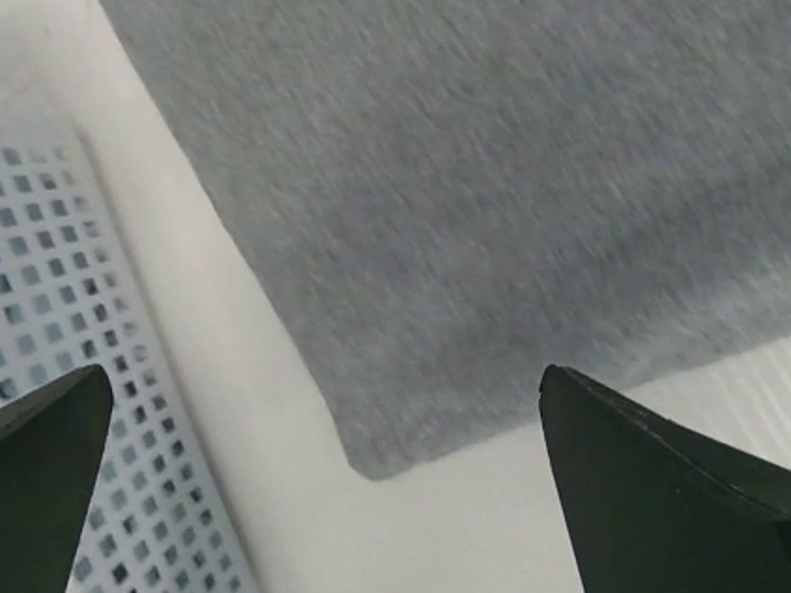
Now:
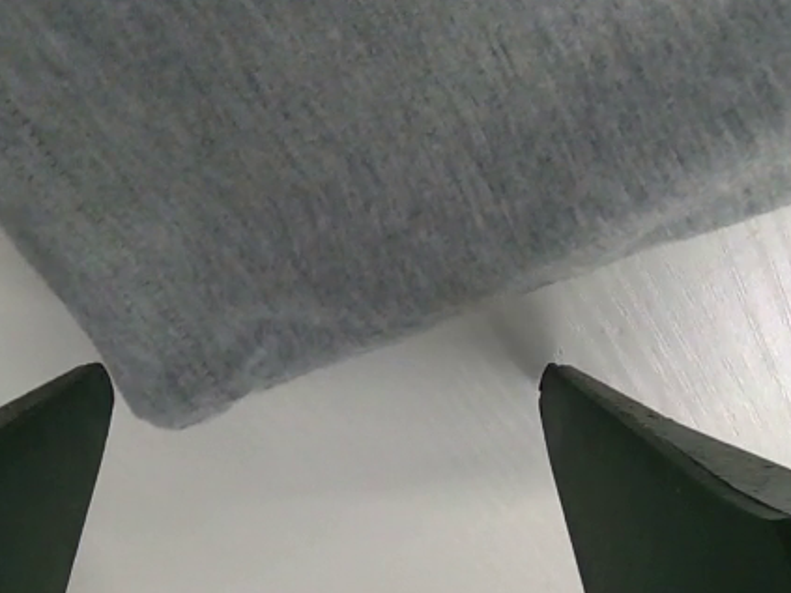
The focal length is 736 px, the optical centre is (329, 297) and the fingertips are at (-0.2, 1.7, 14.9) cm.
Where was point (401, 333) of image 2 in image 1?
[507, 420]
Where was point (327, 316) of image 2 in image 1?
[464, 405]
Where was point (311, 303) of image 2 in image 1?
[455, 396]
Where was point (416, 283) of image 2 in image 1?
[511, 383]
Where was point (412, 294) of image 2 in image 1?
[509, 390]
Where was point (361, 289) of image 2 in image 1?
[482, 387]
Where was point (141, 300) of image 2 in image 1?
[362, 390]
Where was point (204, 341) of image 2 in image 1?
[396, 421]
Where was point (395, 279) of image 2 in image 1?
[500, 381]
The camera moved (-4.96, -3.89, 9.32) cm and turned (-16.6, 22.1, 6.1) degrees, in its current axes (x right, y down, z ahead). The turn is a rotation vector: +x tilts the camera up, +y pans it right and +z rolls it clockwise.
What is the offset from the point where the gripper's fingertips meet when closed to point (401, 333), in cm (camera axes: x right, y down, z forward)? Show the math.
Same point in image 1: (507, 420)
Lens distortion: small
Without the rotation = (507, 420) rotated by (16.6, -22.1, -6.1) degrees = (218, 199)
Disparity in x = 218 − 401 = -183 px
Pixels from centre = 218 − 329 = -111 px
Depth = (focal length × move right − pixels from centre × move ahead) / disparity = (736 × (-4.96) − (-111) × 9.32) / (-183) = (-3650.56 − (-1034.52)) / (-183) = -2616.04 / (-183) = 14.3 cm
Right of the camera = (x − centre x) × depth / focal length = (401 − 329) × 14.3 / 736 = 1.4 cm
Down from the camera = (y − centre y) × depth / focal length = (333 − 297) × 14.3 / 736 = 0.7 cm
From the fingertips = (right, down, depth) − fingertips = (1.4, 0.7, 14.3) − (-0.2, 1.7, 14.9) = (1.6, -1.0, -0.6) cm
Between the fingers? maybe
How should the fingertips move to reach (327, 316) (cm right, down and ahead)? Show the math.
Same point in image 1: (464, 405)
Lens distortion: small
Without the rotation = (464, 405) rotated by (16.6, -22.1, -6.1) degrees = (174, 188)
Disparity in x = 174 − 327 = -153 px
Pixels from centre = 174 − 329 = -155 px
Depth = (focal length × move right − pixels from centre × move ahead) / disparity = (736 × (-4.96) − (-155) × 9.32) / (-153) = (-3650.56 − (-1444.6)) / (-153) = -2205.96 / (-153) = 14.4 cm
Right of the camera = (x − centre x) × depth / focal length = (327 − 329) × 14.4 / 736 = 0.0 cm
Down from the camera = (y − centre y) × depth / focal length = (316 − 297) × 14.4 / 736 = 0.4 cm
From the fingertips = (right, down, depth) − fingertips = (0.0, 0.4, 14.4) − (-0.2, 1.7, 14.9) = (0.2, -1.3, -0.5) cm
Between the fingers? maybe
